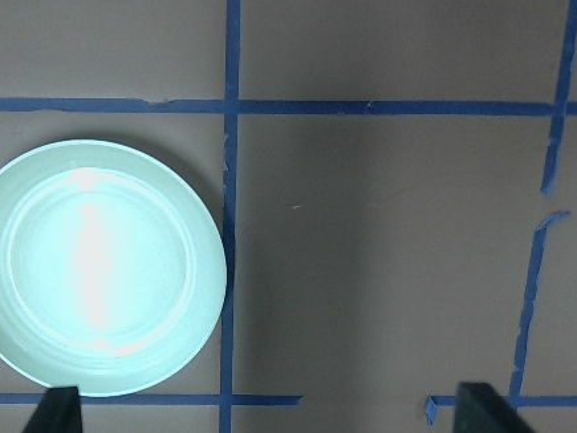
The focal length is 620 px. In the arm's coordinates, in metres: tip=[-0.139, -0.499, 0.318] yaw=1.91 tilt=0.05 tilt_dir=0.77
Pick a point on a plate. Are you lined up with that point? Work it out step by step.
Plate: at (92, 259)
Going straight down, the gripper lands at: (238, 198)
Error right in the picture ≈ -0.112 m
Error up in the picture ≈ -0.044 m
Picture right, in the arm's axes = (cos(yaw), sin(yaw)) = (cos(1.91), sin(1.91)) = (-0.333, 0.943)
Picture up, in the arm's axes = (-sin(yaw), cos(yaw)) = (-0.943, -0.333)
Move = error right * picture right + error up * picture up = -0.112 * (-0.333, 0.943) + (-0.044) * (-0.943, -0.333) = (0.079, -0.091) m
Target = tip + move = (-0.139, -0.499) + (0.079, -0.091) = (-0.060, -0.590) m
Length of the move = sqrt(0.079^2 + (-0.091)^2) = 0.121 m
Lined up (within 0.02 m)? 0.121 >= 0.02, so no
